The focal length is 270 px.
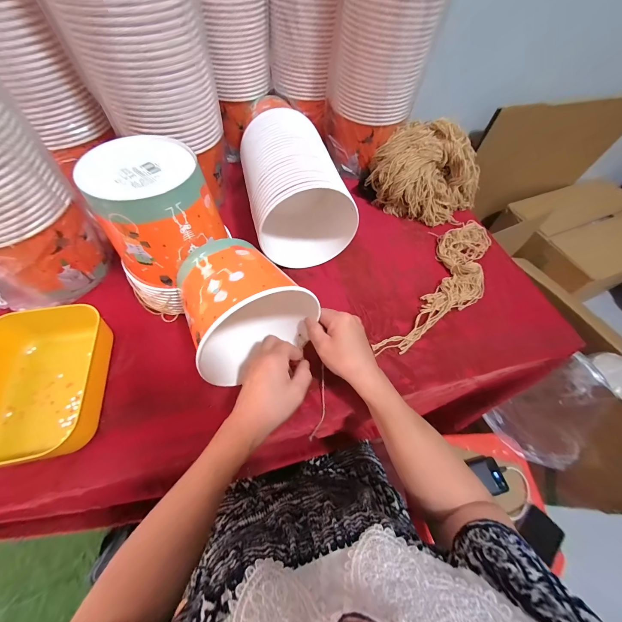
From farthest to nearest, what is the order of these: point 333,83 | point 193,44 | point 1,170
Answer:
point 333,83
point 193,44
point 1,170

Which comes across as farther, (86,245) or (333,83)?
(333,83)

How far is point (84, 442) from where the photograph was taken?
1.036 ft

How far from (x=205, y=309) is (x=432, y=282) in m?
0.41

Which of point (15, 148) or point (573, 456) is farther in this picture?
point (573, 456)

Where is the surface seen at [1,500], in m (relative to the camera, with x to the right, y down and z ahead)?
(-0.348, 0.213, 0.303)

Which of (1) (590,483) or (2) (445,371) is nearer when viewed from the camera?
(2) (445,371)

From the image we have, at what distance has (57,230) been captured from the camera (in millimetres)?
365

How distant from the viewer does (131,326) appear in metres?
0.42

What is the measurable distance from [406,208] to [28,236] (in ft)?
2.05

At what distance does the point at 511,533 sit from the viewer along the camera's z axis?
0.870ft

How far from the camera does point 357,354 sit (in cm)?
32.9

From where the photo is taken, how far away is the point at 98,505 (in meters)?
0.34

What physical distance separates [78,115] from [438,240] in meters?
0.67

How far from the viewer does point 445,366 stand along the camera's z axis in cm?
41.5

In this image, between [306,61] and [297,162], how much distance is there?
0.28 m

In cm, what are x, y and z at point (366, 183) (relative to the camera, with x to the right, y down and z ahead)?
(12.6, -28.9, 61.0)

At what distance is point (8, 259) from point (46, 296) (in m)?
0.10

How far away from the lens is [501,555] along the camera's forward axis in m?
0.24

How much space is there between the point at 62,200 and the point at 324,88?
1.670 feet

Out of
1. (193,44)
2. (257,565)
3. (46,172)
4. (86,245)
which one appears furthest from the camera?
(86,245)

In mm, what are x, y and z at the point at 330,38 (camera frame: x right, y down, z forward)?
(37, -500, 494)

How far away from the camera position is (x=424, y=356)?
1.375ft
